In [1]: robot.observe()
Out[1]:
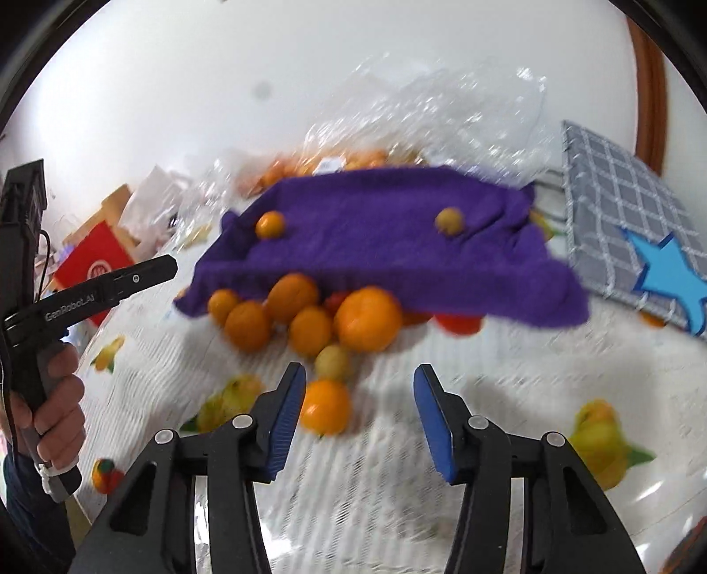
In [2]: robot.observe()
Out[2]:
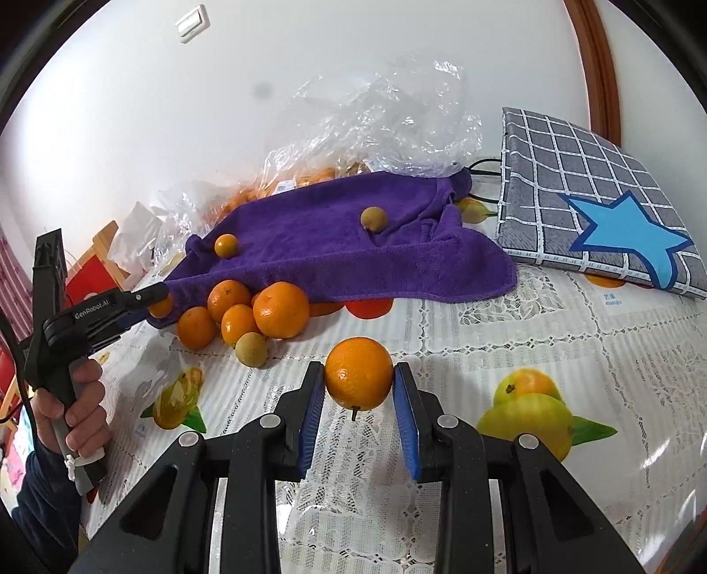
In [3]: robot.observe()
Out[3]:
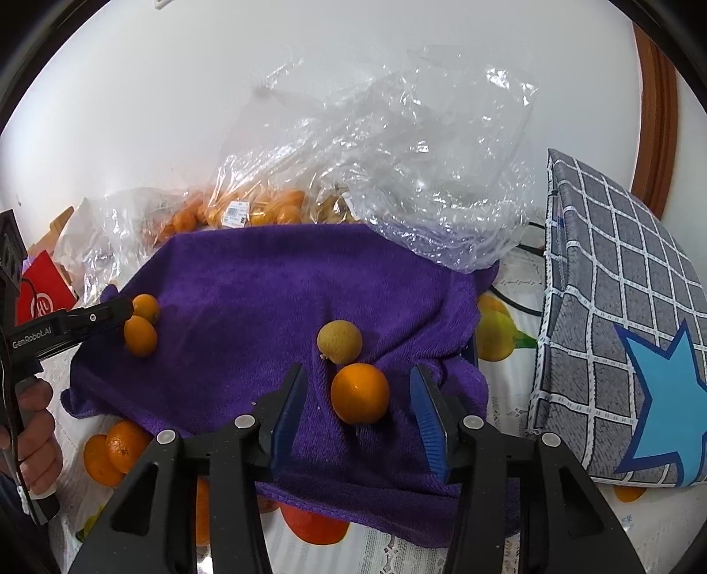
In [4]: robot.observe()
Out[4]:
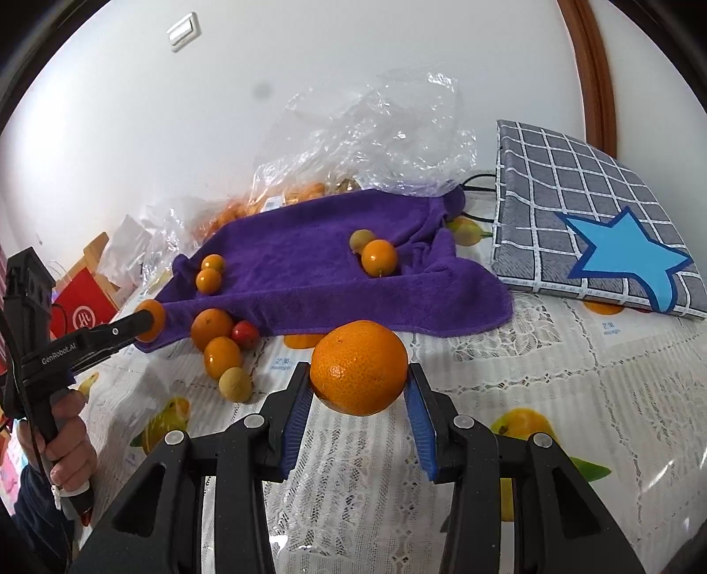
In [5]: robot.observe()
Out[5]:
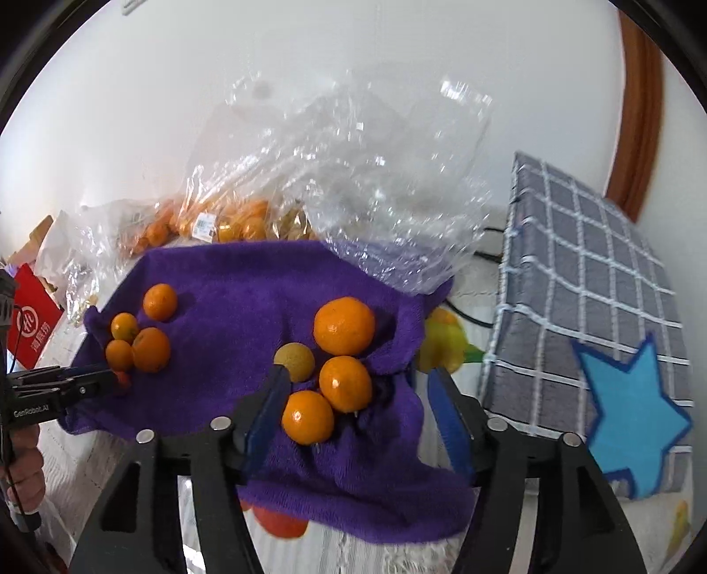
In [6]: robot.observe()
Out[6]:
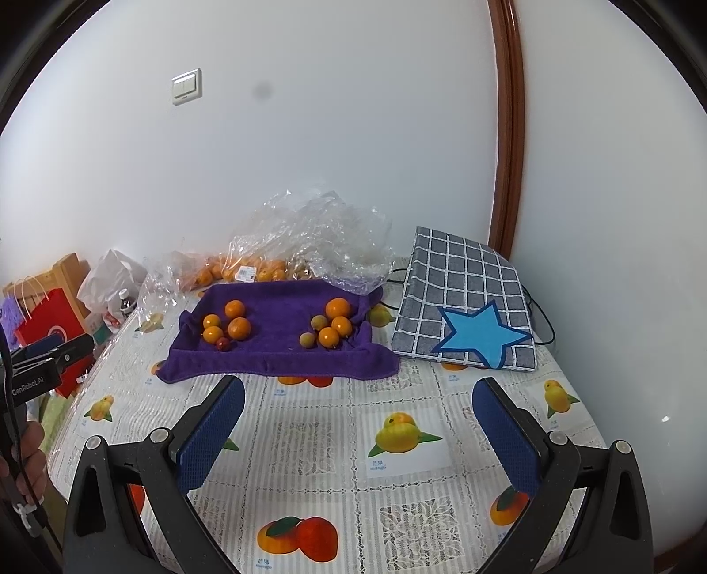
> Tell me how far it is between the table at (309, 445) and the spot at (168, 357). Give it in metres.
0.278
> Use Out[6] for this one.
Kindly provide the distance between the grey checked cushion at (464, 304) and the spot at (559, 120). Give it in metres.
0.459
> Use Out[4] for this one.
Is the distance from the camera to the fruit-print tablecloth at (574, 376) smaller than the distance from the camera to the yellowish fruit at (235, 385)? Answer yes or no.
Yes
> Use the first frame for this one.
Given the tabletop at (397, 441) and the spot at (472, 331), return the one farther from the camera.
spot at (472, 331)
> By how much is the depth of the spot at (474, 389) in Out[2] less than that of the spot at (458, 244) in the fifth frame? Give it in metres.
0.062
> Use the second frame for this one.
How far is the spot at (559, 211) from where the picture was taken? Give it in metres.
0.199
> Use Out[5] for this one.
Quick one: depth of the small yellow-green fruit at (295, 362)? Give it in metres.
0.172
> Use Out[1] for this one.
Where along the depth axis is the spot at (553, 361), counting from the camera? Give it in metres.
0.148
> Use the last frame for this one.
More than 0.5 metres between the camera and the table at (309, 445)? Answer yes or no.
No
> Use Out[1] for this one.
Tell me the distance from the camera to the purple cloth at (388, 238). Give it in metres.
0.267
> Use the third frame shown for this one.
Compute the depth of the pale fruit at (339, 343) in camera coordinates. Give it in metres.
0.159
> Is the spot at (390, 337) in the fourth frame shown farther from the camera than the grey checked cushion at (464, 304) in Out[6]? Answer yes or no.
No
